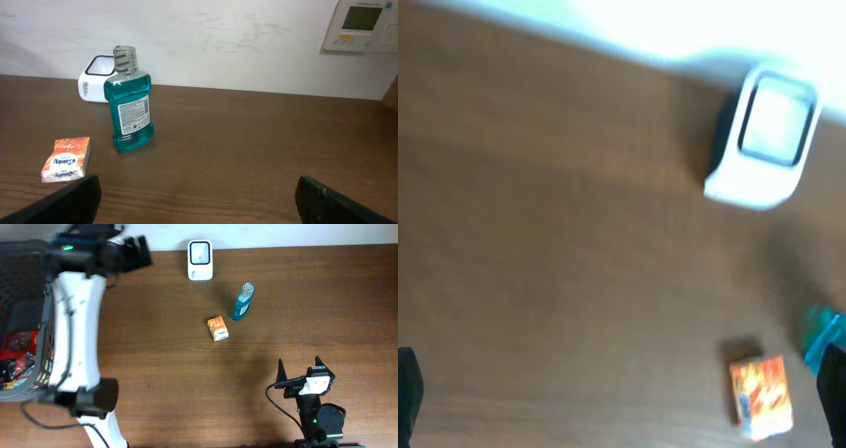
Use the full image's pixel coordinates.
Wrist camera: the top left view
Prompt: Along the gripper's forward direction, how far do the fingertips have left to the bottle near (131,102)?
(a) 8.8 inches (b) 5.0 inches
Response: (a)

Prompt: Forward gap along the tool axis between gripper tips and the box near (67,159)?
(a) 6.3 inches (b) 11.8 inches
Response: (a)

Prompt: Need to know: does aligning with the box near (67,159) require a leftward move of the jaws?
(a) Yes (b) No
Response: (a)

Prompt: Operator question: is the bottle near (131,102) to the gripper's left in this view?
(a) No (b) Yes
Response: (b)

